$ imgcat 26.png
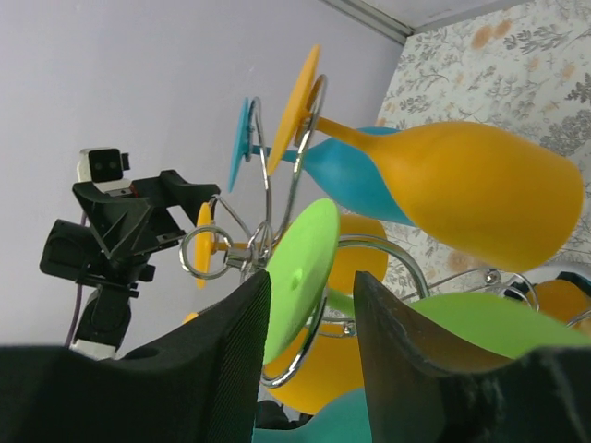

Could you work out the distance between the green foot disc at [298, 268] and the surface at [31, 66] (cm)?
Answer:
approx. 75.0 centimeters
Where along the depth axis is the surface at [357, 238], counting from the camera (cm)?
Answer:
approx. 29.0 centimeters
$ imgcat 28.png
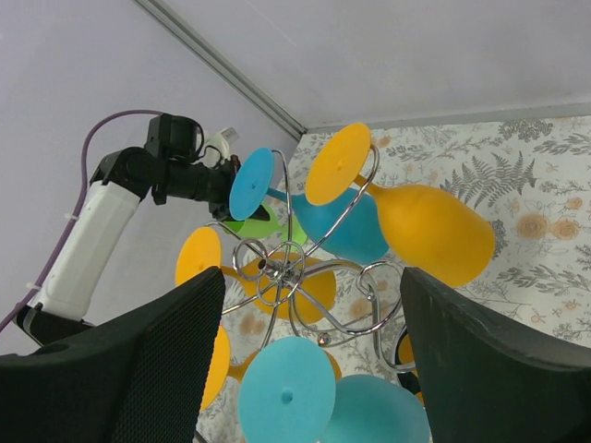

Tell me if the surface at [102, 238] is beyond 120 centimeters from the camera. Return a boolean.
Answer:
false
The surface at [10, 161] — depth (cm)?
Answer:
approx. 69.8 centimeters
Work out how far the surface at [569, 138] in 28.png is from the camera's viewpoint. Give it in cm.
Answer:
approx. 54.5 centimeters
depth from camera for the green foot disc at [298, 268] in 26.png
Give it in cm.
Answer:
approx. 16.6 centimeters
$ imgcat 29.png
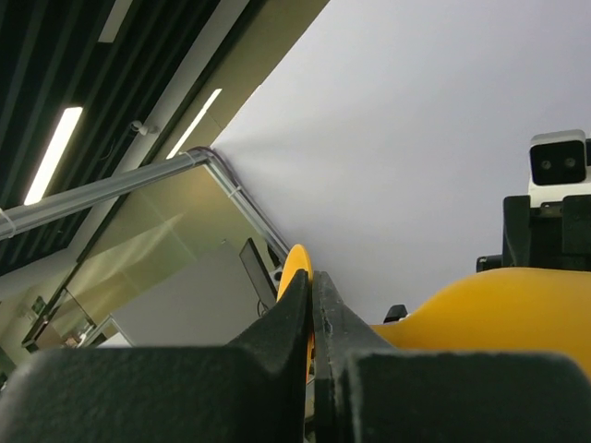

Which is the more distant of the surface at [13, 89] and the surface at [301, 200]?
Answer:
the surface at [13, 89]
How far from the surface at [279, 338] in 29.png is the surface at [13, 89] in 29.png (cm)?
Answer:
approx. 243.4 centimeters
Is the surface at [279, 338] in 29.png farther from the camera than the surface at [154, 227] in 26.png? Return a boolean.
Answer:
false
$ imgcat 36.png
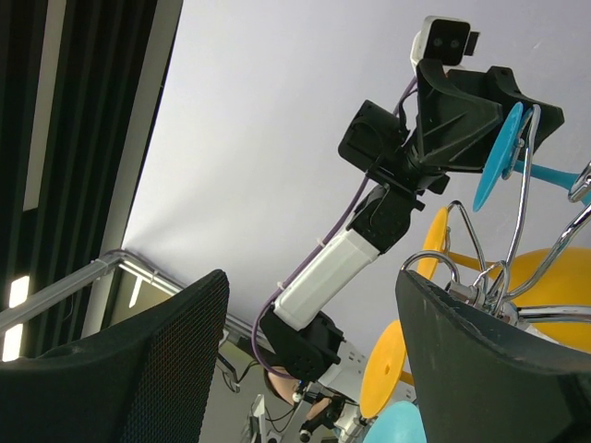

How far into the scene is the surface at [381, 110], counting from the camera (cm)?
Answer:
approx. 44.6 centimeters
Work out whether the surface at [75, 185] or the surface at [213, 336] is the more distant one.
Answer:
the surface at [75, 185]
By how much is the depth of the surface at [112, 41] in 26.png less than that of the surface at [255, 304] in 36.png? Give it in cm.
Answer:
29.1 centimeters
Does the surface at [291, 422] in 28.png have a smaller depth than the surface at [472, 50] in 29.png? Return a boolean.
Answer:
true
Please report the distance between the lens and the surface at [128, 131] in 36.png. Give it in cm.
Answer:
approx. 270.3 centimeters
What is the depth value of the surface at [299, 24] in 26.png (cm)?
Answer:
approx. 80.0 centimeters
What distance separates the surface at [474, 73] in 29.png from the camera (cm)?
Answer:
approx. 65.7 centimeters
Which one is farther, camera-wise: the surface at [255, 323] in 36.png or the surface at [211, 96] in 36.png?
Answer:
the surface at [211, 96] in 36.png
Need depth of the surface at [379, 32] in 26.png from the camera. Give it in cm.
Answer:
approx. 84.7 centimeters
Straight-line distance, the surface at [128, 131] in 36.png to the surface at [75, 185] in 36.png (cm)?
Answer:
approx. 49.3 centimeters
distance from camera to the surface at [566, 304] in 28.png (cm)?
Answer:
approx. 45.7 centimeters
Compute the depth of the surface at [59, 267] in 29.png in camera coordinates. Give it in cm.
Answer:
approx. 413.5 centimeters
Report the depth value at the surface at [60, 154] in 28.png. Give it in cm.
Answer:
approx. 74.2 centimeters
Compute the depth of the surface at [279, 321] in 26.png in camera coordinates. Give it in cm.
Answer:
approx. 15.8 centimeters
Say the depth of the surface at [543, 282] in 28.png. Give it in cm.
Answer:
approx. 48.5 centimeters
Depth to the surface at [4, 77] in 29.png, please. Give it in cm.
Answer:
approx. 192.2 centimeters
